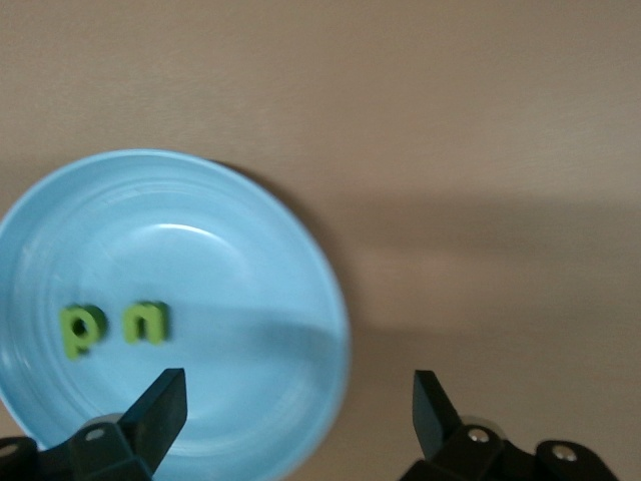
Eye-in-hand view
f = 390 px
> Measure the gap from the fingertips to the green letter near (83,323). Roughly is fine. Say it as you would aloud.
Six inches.
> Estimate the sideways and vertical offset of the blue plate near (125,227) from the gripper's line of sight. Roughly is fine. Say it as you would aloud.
Four inches left / three inches up.
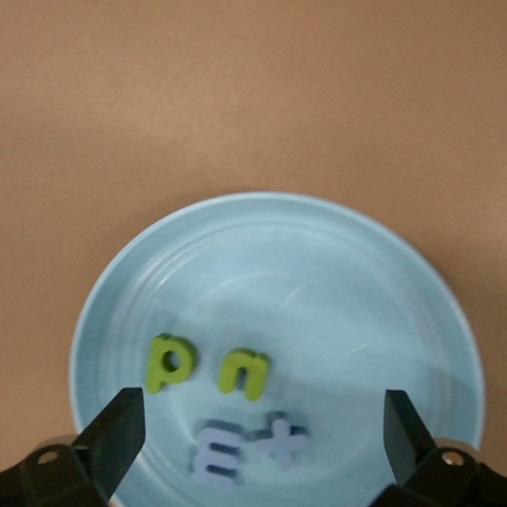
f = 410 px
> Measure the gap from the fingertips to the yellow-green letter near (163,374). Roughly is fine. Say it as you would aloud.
Three inches.
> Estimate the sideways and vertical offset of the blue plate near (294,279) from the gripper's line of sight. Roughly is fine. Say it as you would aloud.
Zero inches right / two inches up.
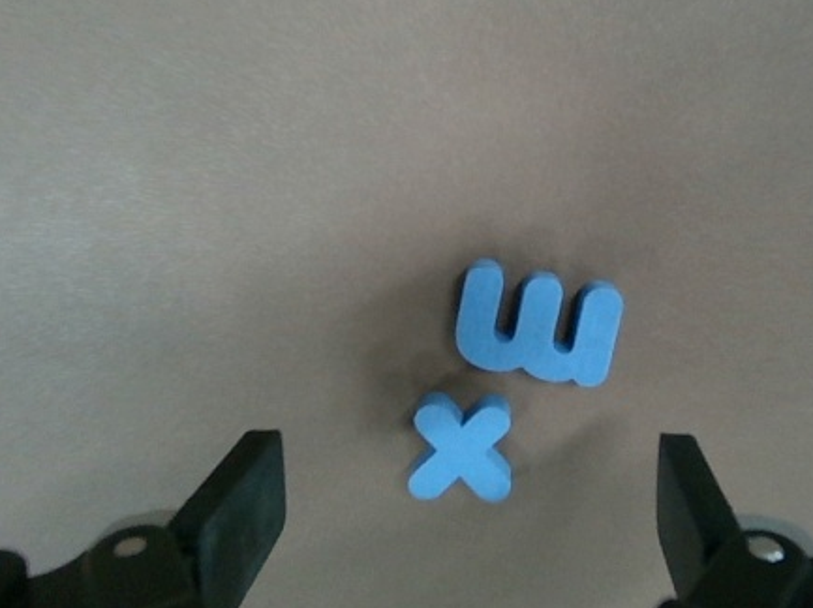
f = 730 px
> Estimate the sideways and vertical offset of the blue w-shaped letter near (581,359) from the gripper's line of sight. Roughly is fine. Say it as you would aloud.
One inch right / one inch up.
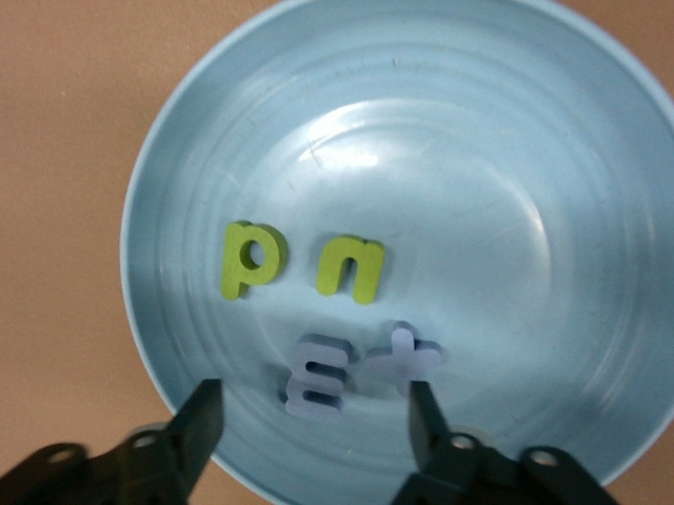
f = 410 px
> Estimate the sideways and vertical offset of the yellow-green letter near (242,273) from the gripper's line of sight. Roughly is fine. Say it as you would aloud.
One inch left / two inches up.
